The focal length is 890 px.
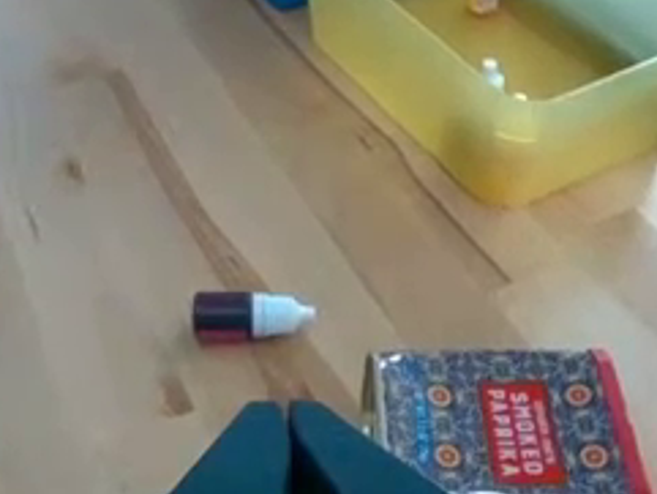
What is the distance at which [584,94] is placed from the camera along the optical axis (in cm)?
36.8

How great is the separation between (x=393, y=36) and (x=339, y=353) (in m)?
0.15

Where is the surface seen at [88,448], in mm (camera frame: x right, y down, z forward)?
(-90, 76, 322)

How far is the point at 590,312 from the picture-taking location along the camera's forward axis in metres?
0.38

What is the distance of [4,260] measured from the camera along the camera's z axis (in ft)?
1.26

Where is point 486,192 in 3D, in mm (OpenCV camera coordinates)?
(69, -24, 410)

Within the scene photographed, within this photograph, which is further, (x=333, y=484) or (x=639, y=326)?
(x=639, y=326)

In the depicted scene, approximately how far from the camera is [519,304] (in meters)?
0.38

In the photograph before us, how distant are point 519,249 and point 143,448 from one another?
7.29 inches

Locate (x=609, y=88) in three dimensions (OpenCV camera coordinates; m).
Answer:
(0.110, -0.062, 0.375)

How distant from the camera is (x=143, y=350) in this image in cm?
35.4

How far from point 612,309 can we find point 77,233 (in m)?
0.23

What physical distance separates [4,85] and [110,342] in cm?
19.1

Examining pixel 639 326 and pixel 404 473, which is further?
pixel 639 326

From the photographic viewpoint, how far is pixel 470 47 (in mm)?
501

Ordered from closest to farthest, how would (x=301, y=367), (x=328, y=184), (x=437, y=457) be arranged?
(x=437, y=457), (x=301, y=367), (x=328, y=184)

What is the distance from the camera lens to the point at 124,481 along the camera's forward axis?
1.029 ft

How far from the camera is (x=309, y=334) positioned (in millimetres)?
364

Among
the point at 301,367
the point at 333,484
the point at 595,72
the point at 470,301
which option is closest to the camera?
the point at 333,484

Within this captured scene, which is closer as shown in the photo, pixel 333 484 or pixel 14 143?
pixel 333 484

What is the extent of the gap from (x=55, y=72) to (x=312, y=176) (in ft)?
0.53

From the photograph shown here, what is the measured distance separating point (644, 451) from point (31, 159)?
303mm

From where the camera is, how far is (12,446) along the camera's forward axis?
1.052 ft
